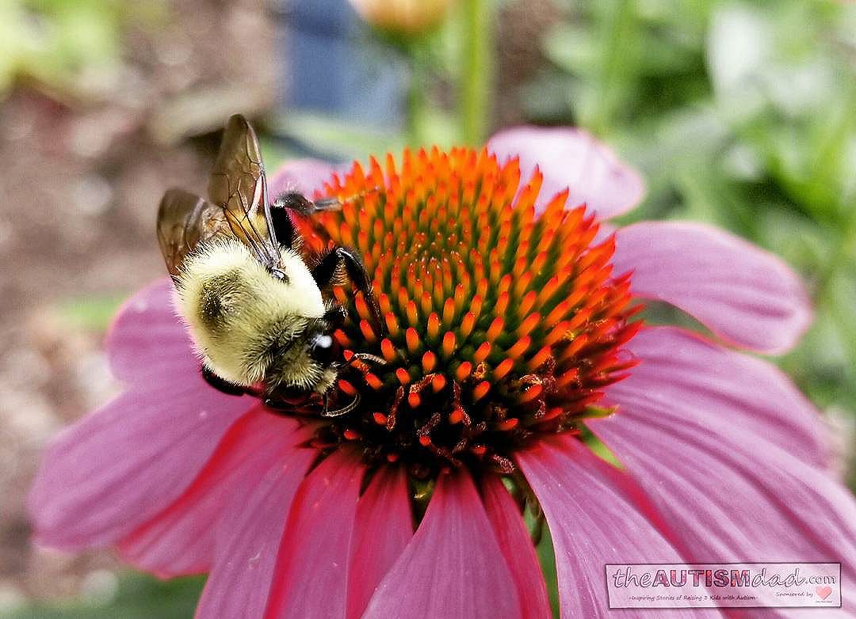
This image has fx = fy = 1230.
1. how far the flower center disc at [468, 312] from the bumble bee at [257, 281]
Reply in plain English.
My estimate is 17 millimeters.
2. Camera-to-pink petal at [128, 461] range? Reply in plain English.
Close to 99 millimeters.
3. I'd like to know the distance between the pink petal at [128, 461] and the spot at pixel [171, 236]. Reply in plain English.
Best guess: 19 millimeters.
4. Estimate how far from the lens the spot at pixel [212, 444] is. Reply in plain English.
Looks like 98 millimeters.
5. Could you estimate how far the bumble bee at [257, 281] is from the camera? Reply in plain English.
It's roughly 95 millimeters from the lens.
